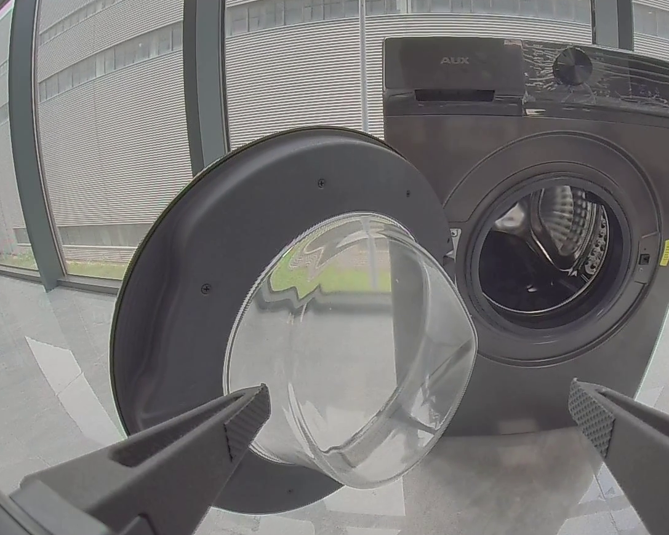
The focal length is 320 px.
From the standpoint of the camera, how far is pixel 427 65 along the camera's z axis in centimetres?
39.5

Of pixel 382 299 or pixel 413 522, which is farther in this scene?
pixel 413 522

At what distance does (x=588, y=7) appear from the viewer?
0.659 m

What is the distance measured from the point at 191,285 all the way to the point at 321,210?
127mm

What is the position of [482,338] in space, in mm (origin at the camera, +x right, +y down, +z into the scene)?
(274, 142, 563)

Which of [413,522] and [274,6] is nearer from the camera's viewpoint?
[413,522]

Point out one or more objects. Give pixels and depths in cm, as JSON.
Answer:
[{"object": "door", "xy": [178, 273], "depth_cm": 22.3}]

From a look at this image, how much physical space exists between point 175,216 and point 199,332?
3.41 inches

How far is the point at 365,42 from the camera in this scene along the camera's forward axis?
948mm

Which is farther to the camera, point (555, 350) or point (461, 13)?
point (461, 13)

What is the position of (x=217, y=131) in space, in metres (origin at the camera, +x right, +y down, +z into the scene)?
(-0.466, -0.504, 1.161)

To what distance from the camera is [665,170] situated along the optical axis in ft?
1.118

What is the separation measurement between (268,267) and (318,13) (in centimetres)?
113.4

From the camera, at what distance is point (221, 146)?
119.5 centimetres

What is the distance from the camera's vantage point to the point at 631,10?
20.53 inches

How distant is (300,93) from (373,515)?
1.265m

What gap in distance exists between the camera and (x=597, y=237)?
1.568 feet

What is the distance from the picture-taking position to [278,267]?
0.903 ft
